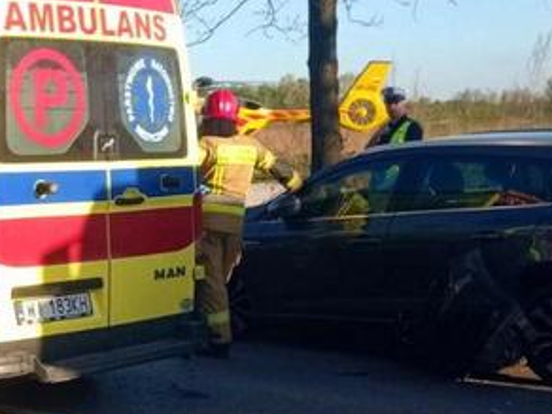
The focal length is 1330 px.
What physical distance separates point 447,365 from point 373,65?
1418 cm

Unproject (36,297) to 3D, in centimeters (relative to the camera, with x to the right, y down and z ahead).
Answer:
(-134, 51, 751)

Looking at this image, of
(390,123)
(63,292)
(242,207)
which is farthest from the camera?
(390,123)

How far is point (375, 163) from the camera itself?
31.0 feet

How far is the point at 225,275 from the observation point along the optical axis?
29.6 ft

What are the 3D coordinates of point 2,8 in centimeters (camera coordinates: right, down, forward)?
(-148, -108, 727)

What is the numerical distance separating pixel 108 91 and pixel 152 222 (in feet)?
2.79

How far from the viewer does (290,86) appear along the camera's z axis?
39754 mm

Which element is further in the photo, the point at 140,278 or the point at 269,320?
the point at 269,320

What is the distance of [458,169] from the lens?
9036 millimetres

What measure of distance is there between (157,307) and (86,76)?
1.51 metres

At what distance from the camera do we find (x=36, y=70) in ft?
24.5

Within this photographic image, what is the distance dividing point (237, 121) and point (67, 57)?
193 centimetres

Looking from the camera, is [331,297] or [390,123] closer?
[331,297]

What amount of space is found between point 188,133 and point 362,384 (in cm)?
202

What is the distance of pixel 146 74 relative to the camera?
8177 mm

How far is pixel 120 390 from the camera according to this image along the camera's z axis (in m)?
8.82

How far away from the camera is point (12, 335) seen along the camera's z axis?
290 inches

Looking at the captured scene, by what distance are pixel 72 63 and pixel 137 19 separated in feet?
1.99

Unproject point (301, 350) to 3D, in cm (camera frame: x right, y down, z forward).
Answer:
(19, 109, 1007)

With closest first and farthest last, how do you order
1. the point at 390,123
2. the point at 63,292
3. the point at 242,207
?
the point at 63,292 < the point at 242,207 < the point at 390,123

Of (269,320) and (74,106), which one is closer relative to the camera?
(74,106)

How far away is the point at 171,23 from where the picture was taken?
8.36m
